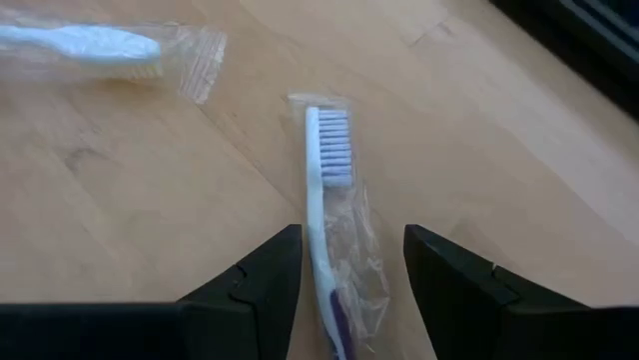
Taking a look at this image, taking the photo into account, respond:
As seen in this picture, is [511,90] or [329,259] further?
[511,90]

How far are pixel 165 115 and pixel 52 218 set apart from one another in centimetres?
5.0

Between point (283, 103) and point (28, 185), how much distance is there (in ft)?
0.298

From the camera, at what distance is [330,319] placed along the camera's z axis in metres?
0.103

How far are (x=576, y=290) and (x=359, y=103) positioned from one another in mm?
111

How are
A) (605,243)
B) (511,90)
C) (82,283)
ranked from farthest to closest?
(511,90) > (605,243) > (82,283)

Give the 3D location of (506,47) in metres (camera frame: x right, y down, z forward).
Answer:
(0.093, -0.067, 0.160)

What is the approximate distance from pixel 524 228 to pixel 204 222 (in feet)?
0.402

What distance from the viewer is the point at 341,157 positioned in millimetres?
121

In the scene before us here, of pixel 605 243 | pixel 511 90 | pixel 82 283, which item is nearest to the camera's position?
pixel 82 283

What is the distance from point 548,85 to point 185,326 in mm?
185

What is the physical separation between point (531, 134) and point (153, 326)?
0.530 feet

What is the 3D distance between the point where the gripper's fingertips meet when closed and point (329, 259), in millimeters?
12

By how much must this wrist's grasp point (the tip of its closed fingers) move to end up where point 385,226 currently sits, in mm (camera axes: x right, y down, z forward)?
(13, -2, 10)

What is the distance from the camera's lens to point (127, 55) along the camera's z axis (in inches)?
4.45

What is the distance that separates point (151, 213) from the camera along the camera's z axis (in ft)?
0.354

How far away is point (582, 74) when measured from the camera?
16.0 centimetres

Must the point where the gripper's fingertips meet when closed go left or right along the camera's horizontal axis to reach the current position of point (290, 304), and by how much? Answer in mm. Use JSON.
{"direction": "left", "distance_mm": 19}

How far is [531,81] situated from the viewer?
15.5 cm

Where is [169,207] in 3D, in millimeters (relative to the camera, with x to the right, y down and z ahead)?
(-52, 9, 110)

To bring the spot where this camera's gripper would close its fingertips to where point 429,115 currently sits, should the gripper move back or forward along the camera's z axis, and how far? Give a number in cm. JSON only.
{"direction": "forward", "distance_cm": 3.0}

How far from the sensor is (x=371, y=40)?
0.148 metres

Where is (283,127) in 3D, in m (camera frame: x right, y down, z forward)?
(-0.015, -0.021, 0.126)

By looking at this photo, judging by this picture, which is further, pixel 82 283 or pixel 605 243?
pixel 605 243

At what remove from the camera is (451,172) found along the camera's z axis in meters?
0.131

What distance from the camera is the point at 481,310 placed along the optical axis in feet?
0.207
